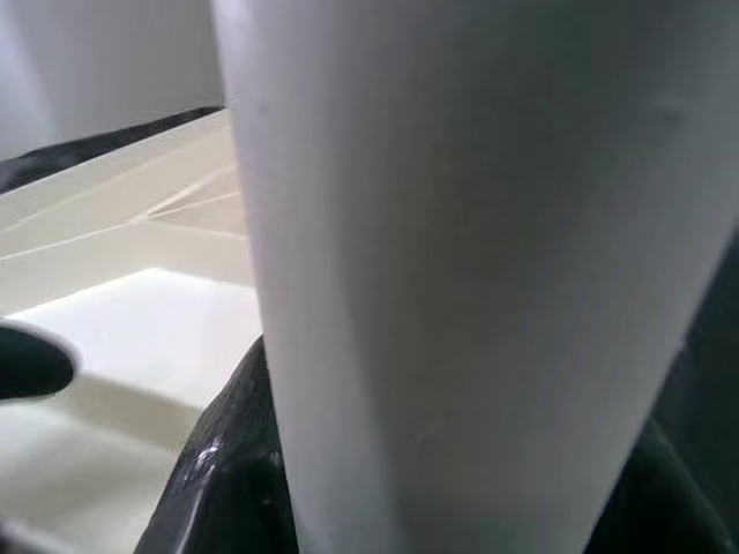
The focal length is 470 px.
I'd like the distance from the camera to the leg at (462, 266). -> About 0.047 m
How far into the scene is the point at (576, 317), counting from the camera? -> About 0.050 m
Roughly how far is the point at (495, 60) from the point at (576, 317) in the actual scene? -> About 0.027 m
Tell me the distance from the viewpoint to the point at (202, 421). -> About 0.067 m
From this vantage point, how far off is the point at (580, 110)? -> About 0.041 m
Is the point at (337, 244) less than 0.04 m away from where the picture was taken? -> No
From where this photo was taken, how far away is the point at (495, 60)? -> About 0.040 m
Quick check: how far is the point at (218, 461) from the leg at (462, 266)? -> About 0.039 m
